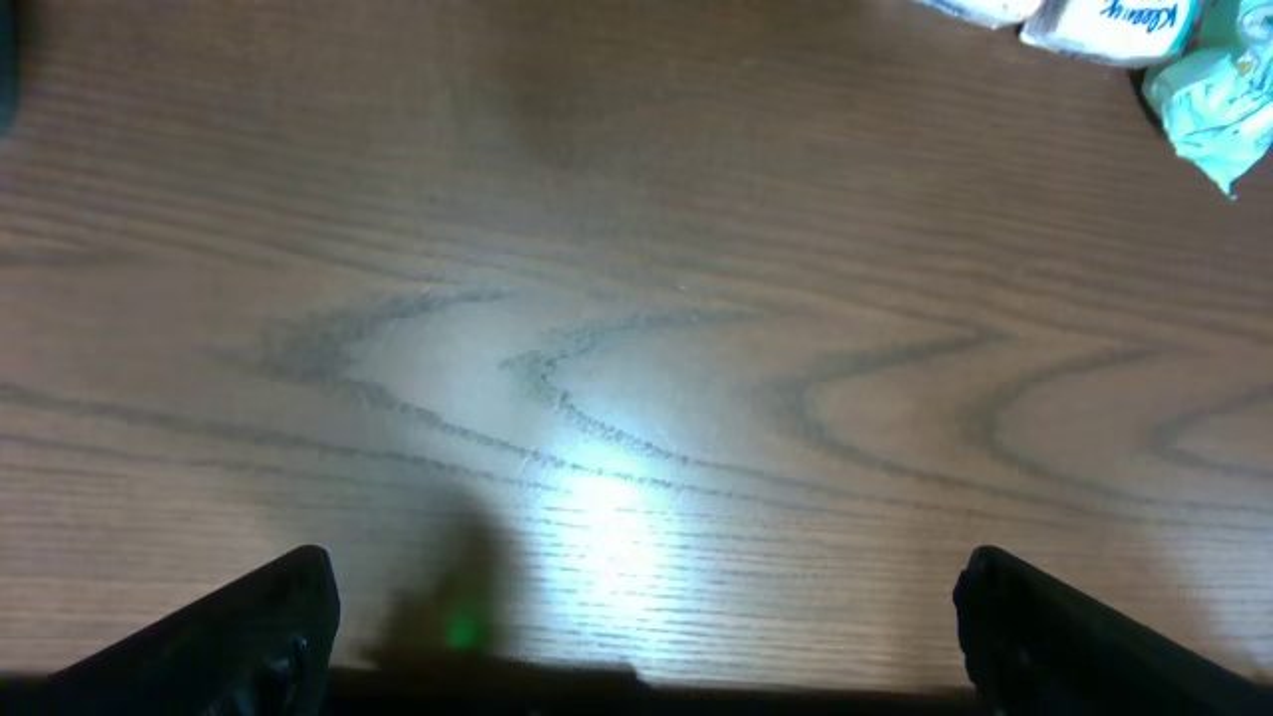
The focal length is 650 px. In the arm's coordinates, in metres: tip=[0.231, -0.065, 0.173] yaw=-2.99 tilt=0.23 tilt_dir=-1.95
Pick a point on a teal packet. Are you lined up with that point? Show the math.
Teal packet: at (1208, 92)
Going straight down, the gripper lands at: (587, 330)
Gap right in the image ≈ 0.238 m
Gap up in the image ≈ 0.094 m
Image right, in the arm's axes = (cos(yaw), sin(yaw)) = (cos(-2.99), sin(-2.99)) = (-0.989, -0.151)
Image up, in the arm's axes = (-sin(yaw), cos(yaw)) = (0.151, -0.989)
Move = gap right · image right + gap up · image up = 0.238 · (-0.989, -0.151) + 0.094 · (0.151, -0.989) = (-0.221, -0.129) m
Target = tip + move = (0.231, -0.065) + (-0.221, -0.129) = (0.010, -0.194) m
Distance to move = √((-0.221)² + (-0.129)²) = 0.256 m
Lined up (within 0.02 m)? 0.256 ≥ 0.02, so no
